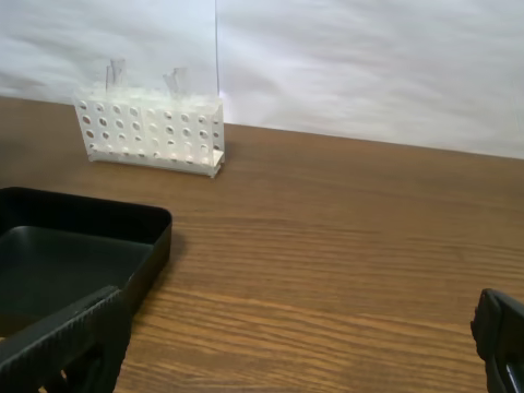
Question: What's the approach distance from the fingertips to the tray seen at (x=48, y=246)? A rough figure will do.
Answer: The forward offset of the tray from the gripper's fingertips along the gripper's pointing direction is 21 centimeters.

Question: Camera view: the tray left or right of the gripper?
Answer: To grasp the tray, the jaws have to slide left.

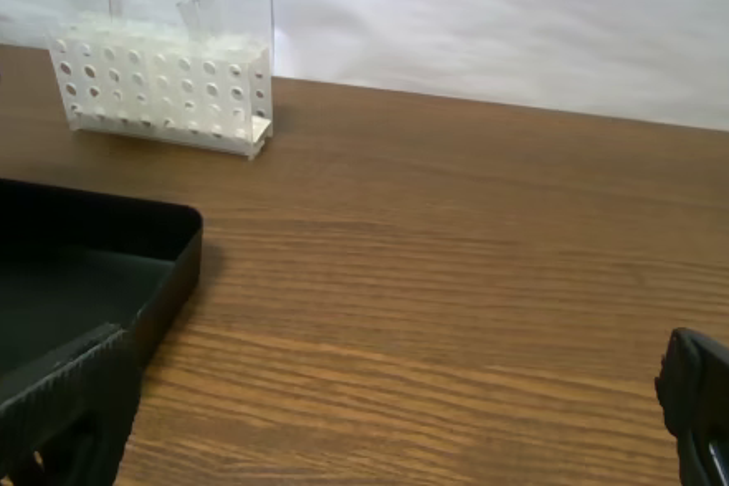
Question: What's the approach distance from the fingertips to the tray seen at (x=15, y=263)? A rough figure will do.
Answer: The forward offset of the tray from the gripper's fingertips along the gripper's pointing direction is 21 centimeters.

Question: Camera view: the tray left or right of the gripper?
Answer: To grasp the tray, the jaws have to slide left.

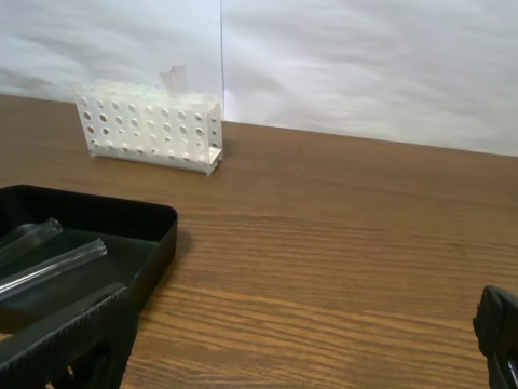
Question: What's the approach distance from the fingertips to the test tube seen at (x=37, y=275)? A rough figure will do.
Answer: The forward offset of the test tube seen at (x=37, y=275) from the gripper's fingertips along the gripper's pointing direction is 17 centimeters.

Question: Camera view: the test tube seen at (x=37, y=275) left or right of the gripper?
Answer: To grasp the test tube seen at (x=37, y=275), the jaws have to slide left.

